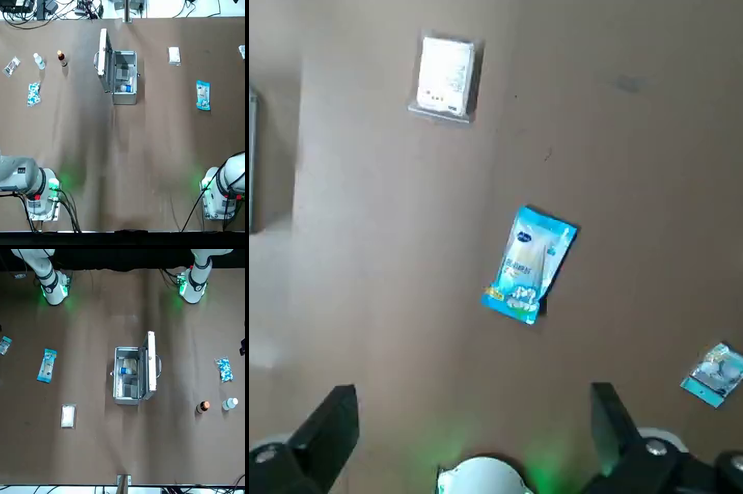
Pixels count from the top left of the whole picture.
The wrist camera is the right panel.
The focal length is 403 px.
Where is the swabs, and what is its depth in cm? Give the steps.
Location: (530, 263)
Opposite edges: (507, 315), (550, 214)
Apparent size = sqrt((550 - 507)^2 + (315 - 214)^2) = 110 px
True size: about 17.7 cm
Depth = focal length * true size / apparent size = 403 * 17.7 / 110 = 64.8 cm
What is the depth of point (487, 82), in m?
0.588
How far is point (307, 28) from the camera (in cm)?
59.8
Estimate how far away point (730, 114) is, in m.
0.560
